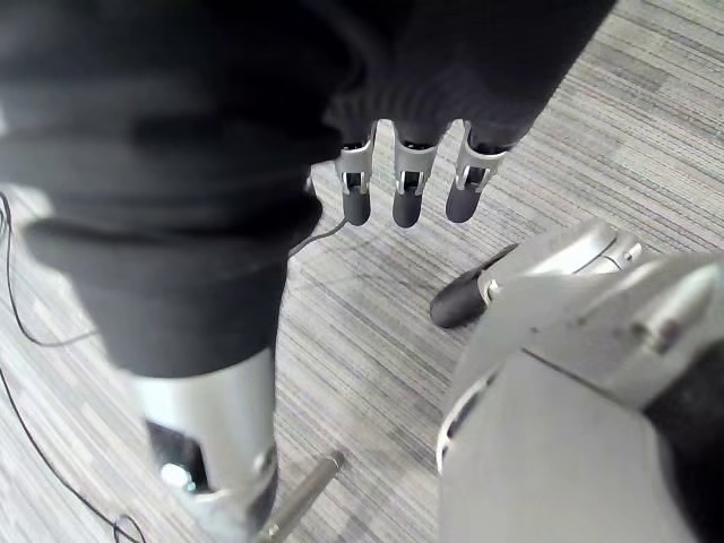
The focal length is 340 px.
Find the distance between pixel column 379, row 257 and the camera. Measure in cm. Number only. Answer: 62.6
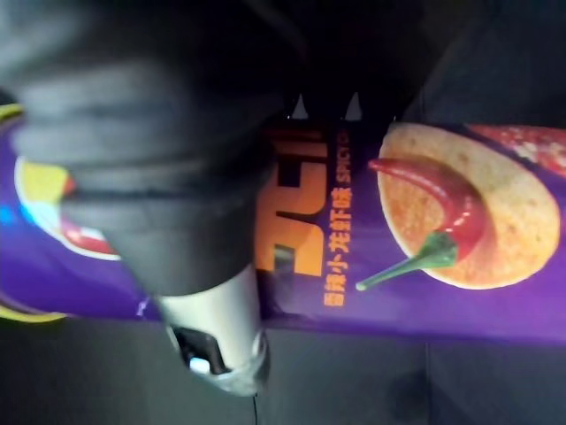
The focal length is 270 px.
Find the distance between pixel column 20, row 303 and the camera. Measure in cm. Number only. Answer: 8.9
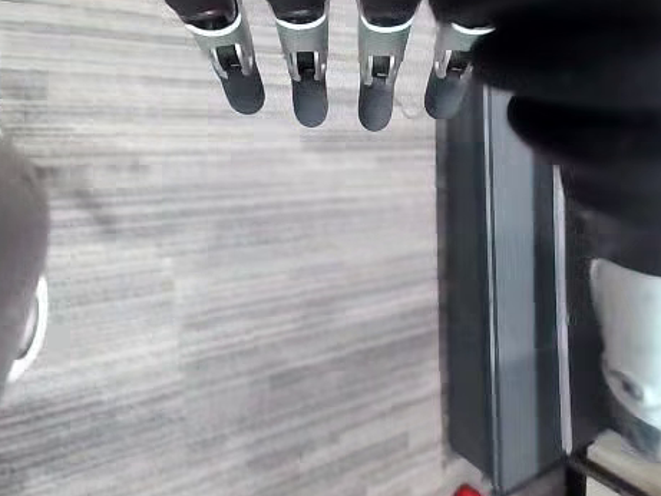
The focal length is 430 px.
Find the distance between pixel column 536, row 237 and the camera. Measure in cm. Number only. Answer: 71.2
